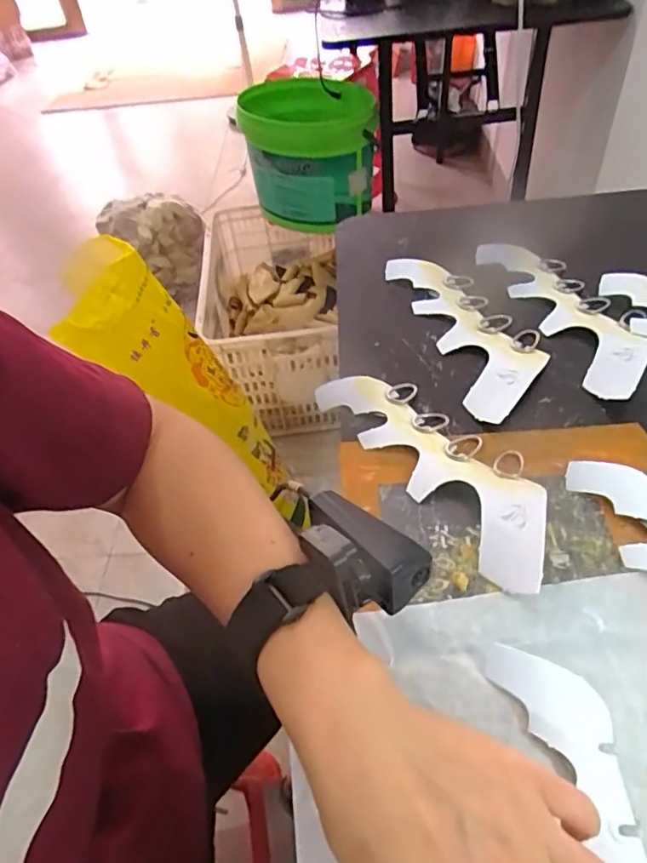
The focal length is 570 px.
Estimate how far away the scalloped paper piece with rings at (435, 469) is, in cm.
39.7
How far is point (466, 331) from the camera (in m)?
0.49
